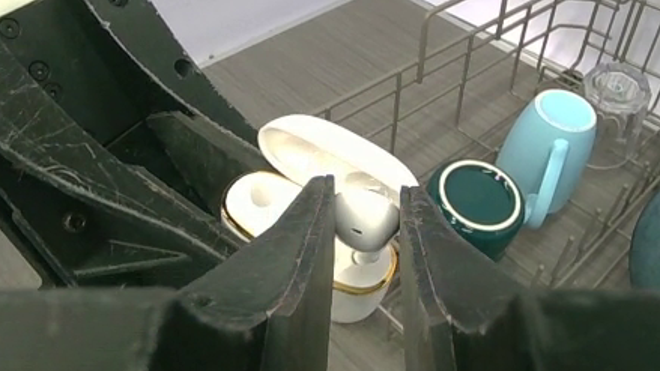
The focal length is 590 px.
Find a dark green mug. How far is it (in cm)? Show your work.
Pixel: (480, 200)
Opposite edges: (438, 169), (517, 231)
Size in pixels = sqrt((517 - 438)**2 + (231 - 169)**2) = 100 px
Real size ~ 7.9 cm
Depth = focal length * real size / size in pixels = 590 * 7.9 / 100 = 46.6 cm
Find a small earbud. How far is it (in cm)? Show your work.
Pixel: (366, 215)
Opposite edges: (367, 190), (367, 251)
Size in pixels = 251 - 190 = 61 px
Real size ~ 1.6 cm
Depth = focal length * real size / size in pixels = 590 * 1.6 / 61 = 15.5 cm
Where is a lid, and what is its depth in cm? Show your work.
Pixel: (305, 146)
Opposite edges: (258, 141), (410, 171)
Size in pixels = sqrt((410 - 258)**2 + (171 - 141)**2) = 155 px
Real size ~ 4.6 cm
Depth = focal length * real size / size in pixels = 590 * 4.6 / 155 = 17.5 cm
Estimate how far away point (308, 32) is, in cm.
84.2
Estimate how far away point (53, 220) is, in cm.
18.0
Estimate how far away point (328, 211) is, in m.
0.12
